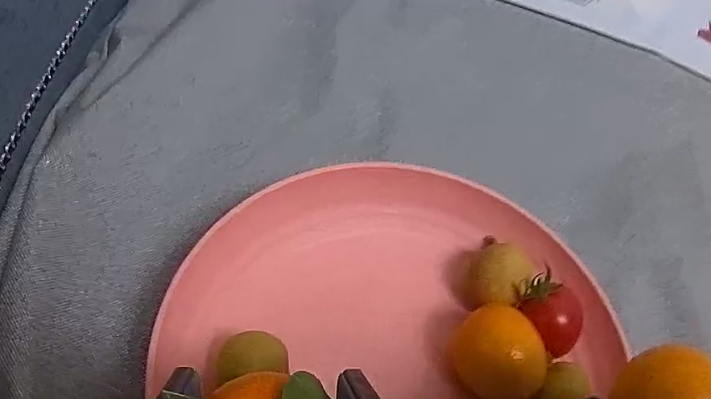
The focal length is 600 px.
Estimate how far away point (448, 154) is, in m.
0.30
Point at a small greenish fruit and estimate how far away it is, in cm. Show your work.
Pixel: (251, 355)
Edges: (212, 362), (287, 348)
Apparent span = sqrt((287 - 212)^2 + (362 - 348)^2) = 76 px
True span: about 2.7 cm
Depth = focal length * true span / apparent span = 600 * 2.7 / 76 = 21.3 cm
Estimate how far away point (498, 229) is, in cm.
25.6
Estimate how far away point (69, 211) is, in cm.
23.7
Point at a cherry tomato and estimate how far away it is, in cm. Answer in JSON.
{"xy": [555, 315], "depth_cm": 22.5}
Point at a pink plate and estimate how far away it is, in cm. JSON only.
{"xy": [328, 247], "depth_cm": 24.9}
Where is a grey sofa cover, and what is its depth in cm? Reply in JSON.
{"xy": [368, 62], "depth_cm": 32.7}
